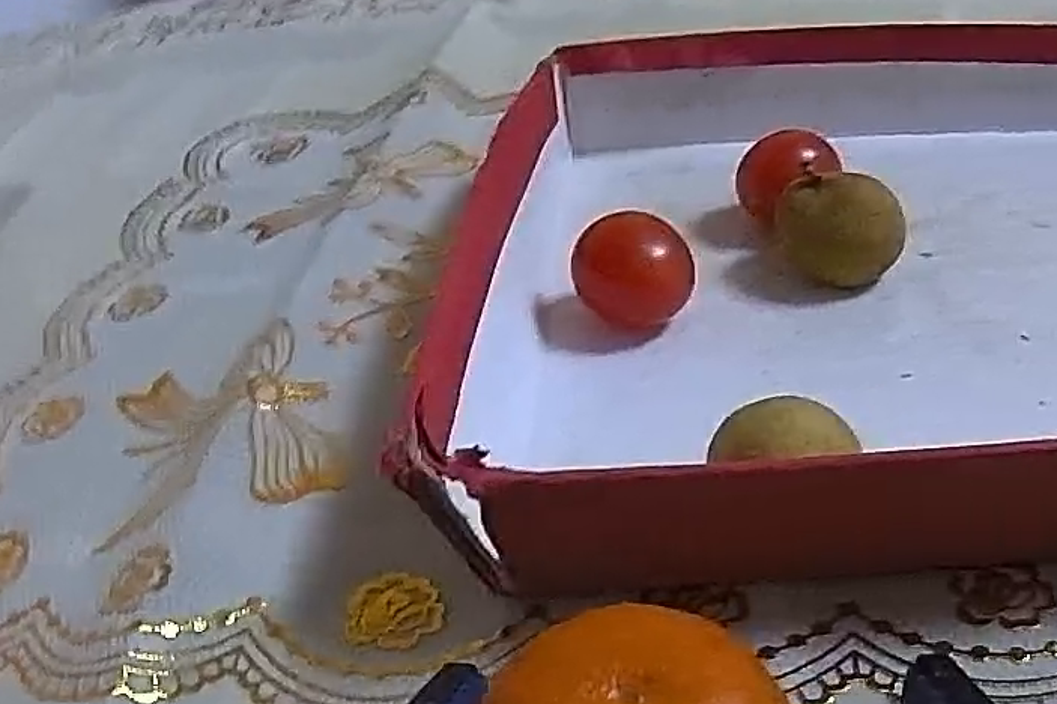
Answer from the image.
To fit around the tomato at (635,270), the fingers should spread 1 inch.
